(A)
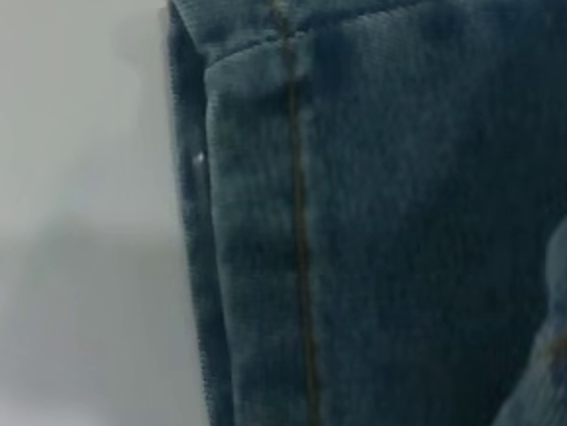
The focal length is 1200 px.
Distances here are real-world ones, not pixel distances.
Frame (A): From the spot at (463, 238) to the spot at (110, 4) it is 8.4cm.
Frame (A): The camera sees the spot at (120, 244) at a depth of 23.0cm.
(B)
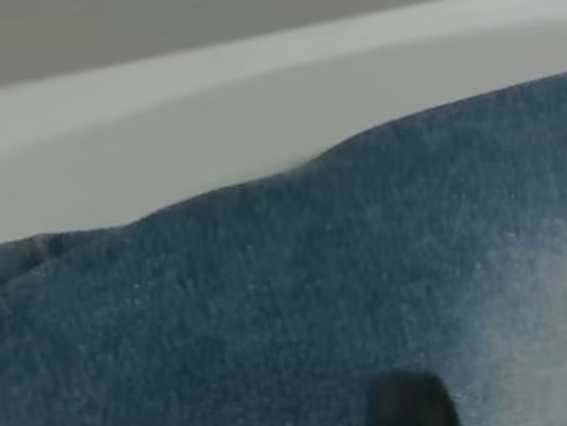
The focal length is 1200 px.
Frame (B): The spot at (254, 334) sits 26.2cm from the camera.
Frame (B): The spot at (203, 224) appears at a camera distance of 26.7cm.
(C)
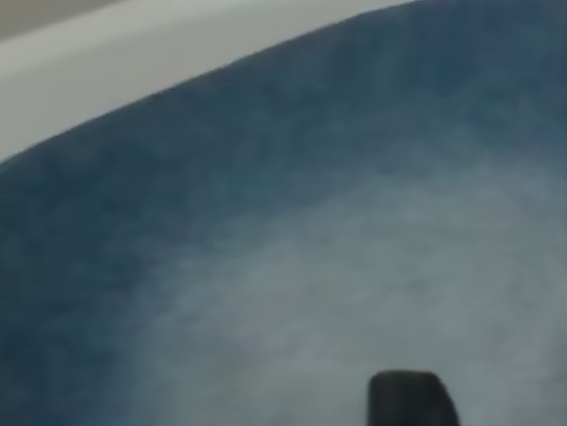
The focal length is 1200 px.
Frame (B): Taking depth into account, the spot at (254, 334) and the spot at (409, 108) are 8.1cm apart.
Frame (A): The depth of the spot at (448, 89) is 23.1cm.
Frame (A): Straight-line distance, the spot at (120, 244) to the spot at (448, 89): 7.0cm.
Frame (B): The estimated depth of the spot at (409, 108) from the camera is 30.9cm.
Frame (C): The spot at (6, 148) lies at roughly 28.3cm from the camera.
